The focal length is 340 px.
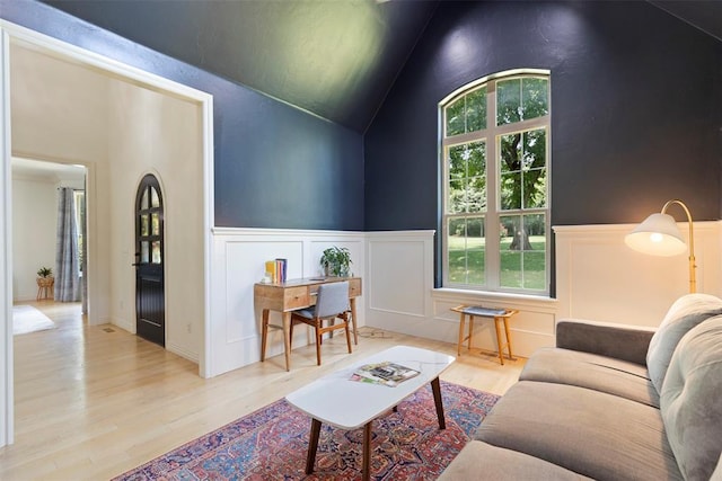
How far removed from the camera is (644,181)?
9.06 ft

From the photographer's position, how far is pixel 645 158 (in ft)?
9.05

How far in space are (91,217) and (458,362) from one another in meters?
4.94

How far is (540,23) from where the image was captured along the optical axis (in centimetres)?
328

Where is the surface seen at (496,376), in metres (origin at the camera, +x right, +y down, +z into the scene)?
(1.12, 1.13, 2.82)

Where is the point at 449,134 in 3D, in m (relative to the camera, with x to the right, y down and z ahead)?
(1.03, -1.23, 3.97)

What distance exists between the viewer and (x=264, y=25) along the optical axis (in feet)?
9.57

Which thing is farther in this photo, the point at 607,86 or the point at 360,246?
the point at 360,246

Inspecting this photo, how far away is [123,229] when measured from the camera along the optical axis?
4.41 m

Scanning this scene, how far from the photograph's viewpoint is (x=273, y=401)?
2.42m

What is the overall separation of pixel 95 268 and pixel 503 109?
544 cm

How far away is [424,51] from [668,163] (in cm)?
271

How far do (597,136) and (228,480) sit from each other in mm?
3635

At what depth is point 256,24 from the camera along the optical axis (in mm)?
2877

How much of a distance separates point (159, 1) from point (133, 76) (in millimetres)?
549

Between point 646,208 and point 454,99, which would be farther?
point 454,99

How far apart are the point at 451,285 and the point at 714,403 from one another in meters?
2.96

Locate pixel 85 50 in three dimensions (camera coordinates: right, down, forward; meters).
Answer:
(-1.77, -1.23, 2.20)

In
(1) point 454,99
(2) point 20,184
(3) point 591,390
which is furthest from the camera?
(2) point 20,184

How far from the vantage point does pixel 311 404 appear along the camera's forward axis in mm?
1504

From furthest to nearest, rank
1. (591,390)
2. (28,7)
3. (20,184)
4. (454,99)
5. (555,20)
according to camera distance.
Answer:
(20,184)
(454,99)
(555,20)
(28,7)
(591,390)

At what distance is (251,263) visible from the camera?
3244 mm
